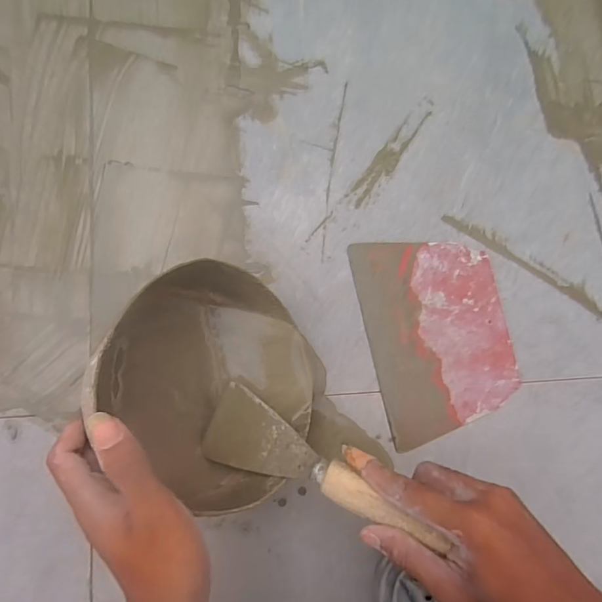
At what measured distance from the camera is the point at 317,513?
0.417 m

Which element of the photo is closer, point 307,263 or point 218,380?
point 218,380

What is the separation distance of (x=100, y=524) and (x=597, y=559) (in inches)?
18.63

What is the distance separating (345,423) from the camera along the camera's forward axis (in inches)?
16.88

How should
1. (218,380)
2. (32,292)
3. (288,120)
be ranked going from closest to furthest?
1. (218,380)
2. (32,292)
3. (288,120)

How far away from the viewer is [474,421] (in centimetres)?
43.9

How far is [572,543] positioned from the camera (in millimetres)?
432

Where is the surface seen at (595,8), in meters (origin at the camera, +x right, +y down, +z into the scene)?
(0.345, -0.343, 0.501)

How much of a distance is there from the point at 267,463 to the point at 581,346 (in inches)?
14.04

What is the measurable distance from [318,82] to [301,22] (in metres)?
0.075

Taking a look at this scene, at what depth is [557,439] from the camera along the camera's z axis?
1.454 feet

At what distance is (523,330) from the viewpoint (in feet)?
1.497

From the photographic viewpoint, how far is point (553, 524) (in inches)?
17.15

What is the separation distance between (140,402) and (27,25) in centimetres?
42.2

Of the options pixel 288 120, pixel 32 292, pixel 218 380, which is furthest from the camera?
pixel 288 120

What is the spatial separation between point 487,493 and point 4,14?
634 millimetres

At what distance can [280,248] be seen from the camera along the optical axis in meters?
0.445

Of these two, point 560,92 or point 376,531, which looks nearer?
point 376,531

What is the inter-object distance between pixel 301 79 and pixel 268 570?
0.507 m

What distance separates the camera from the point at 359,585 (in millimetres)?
410

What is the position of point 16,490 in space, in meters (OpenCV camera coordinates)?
(-0.263, 0.175, 0.394)

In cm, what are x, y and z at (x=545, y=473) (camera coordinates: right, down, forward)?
(25.2, 17.8, 44.1)
